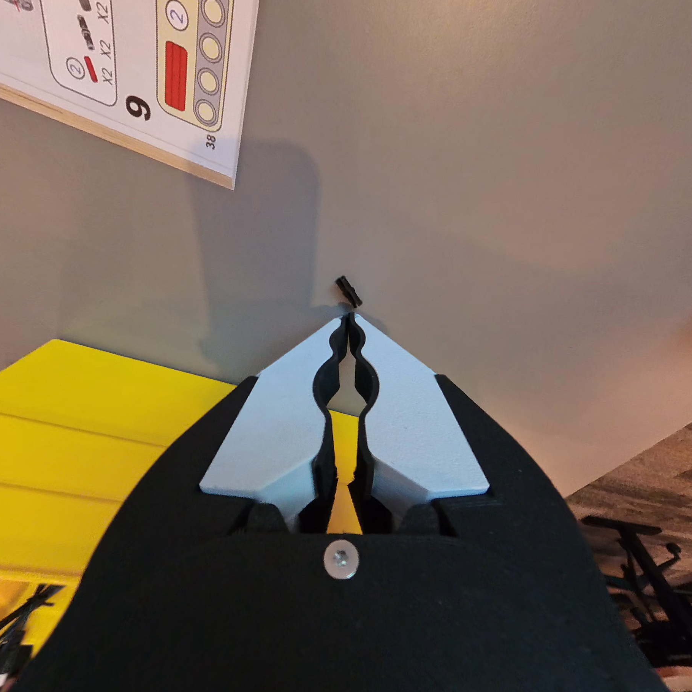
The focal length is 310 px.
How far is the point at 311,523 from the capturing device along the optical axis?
0.131m

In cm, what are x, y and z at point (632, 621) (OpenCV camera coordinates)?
(250.0, 240.1, 261.6)

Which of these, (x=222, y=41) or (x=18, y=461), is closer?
(x=222, y=41)

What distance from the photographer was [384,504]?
0.074 meters

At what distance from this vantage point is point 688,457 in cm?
144.8

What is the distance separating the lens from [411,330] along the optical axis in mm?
159

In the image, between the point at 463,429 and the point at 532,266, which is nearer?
the point at 463,429

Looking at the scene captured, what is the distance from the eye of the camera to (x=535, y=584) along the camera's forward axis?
47 millimetres

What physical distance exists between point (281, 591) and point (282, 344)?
127 millimetres

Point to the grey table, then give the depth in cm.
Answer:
(499,179), 11.5 cm

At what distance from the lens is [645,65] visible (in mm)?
94

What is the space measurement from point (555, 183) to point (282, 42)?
0.105 metres

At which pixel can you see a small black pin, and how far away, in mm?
(348, 292), 141 mm

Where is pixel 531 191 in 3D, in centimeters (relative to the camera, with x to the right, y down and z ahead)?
(7.2, -5.9, 11.7)

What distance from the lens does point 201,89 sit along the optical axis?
0.099 metres

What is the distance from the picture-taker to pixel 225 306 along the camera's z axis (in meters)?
0.151

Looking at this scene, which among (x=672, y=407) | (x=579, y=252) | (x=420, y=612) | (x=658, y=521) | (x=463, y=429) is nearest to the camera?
(x=420, y=612)

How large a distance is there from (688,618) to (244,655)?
2756mm

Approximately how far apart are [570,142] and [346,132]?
0.260ft
